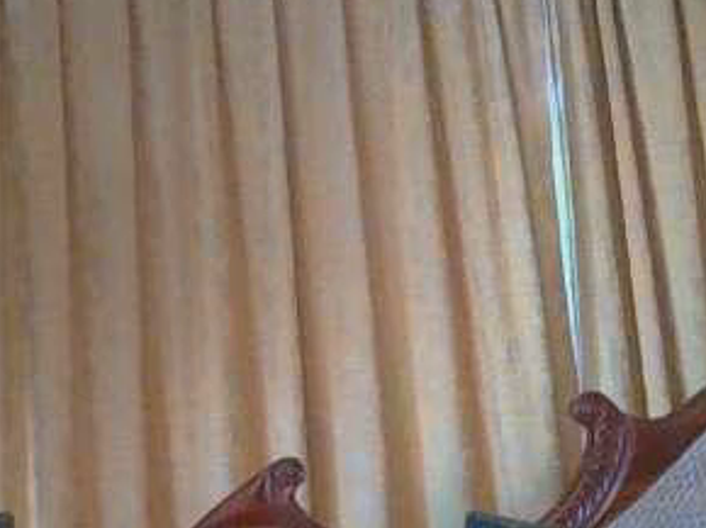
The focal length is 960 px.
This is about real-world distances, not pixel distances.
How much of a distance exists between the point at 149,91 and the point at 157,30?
15.5 cm

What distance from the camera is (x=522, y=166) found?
7.759 feet

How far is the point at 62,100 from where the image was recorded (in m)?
2.291

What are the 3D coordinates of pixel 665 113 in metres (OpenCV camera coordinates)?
(0.735, -0.358, 2.459)

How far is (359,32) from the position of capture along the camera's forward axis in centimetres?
238.8

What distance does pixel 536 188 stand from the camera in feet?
7.747

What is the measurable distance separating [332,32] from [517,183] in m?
0.572

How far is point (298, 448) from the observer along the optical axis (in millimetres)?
2221

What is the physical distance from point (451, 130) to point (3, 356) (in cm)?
120.2

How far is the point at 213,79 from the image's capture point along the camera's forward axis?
2337 millimetres

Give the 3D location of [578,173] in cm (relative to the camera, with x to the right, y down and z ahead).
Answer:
(51.7, -20.9, 237.6)

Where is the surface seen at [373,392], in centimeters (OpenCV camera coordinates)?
(4.3, 30.0, 225.0)

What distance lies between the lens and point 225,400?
2220mm

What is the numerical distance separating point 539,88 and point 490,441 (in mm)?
845

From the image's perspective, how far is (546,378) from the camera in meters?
2.284

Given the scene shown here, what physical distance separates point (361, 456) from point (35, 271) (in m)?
0.891

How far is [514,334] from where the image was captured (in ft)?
7.515

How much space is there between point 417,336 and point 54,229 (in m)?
0.904
